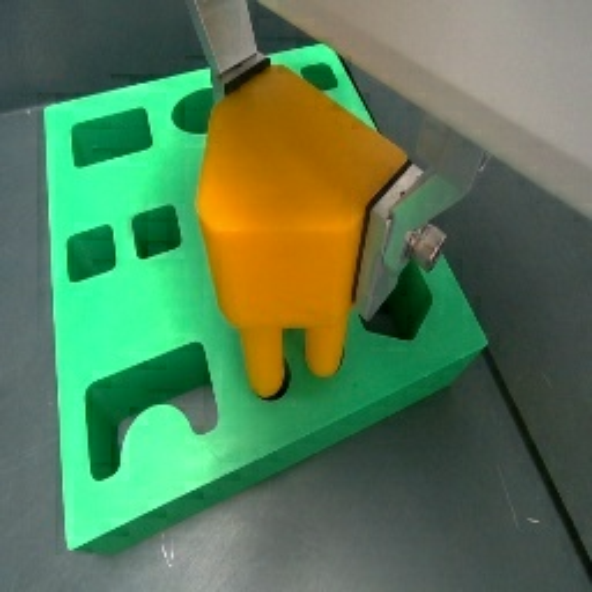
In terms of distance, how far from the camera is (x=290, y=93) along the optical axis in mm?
143

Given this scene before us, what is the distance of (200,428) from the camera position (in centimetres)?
22.6

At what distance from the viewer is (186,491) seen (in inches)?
6.60

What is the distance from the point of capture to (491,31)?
57mm

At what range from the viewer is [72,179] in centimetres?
23.5

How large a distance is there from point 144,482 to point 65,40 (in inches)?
11.87

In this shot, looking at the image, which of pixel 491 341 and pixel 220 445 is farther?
pixel 491 341

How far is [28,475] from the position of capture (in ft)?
0.690

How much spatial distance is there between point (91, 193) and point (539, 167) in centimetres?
24.3

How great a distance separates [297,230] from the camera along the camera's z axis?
0.356 feet

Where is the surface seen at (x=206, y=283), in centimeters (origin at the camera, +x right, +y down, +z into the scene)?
(-4.8, -0.6, 21.2)

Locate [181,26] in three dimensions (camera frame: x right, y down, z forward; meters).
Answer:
(-0.101, -0.189, 0.334)

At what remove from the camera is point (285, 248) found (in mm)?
113

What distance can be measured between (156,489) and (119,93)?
0.721ft

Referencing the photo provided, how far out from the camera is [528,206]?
0.808 feet

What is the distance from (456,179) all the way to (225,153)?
0.074 metres

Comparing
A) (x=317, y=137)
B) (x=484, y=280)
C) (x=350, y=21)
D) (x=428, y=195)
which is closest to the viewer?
(x=350, y=21)

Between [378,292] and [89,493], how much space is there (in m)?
0.146

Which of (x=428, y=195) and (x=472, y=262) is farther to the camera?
(x=472, y=262)

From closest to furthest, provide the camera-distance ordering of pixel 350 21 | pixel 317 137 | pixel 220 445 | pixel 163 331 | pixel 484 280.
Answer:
1. pixel 350 21
2. pixel 317 137
3. pixel 220 445
4. pixel 163 331
5. pixel 484 280

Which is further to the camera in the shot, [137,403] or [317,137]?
[137,403]

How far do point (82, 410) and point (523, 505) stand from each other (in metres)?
0.259

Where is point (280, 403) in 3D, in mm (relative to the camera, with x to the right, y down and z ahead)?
(-4, 42, 187)
